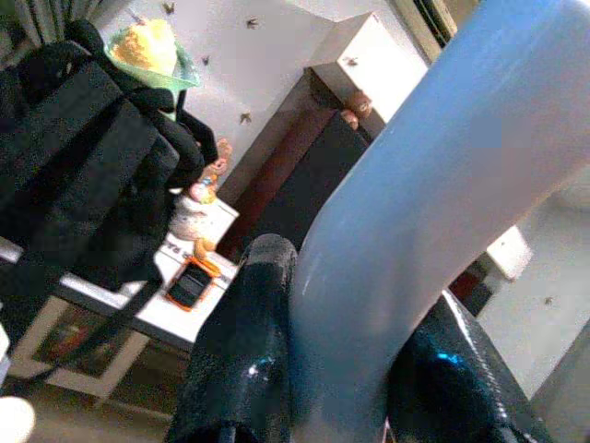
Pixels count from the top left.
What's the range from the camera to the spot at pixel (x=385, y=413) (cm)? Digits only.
7.0
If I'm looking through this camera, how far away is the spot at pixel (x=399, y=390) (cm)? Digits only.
6.3
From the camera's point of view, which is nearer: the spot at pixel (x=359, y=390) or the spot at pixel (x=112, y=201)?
spot at pixel (x=359, y=390)
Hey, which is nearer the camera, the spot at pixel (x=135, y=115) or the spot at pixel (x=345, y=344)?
spot at pixel (x=345, y=344)
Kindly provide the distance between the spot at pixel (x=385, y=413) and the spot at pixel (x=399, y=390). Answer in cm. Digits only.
1.0
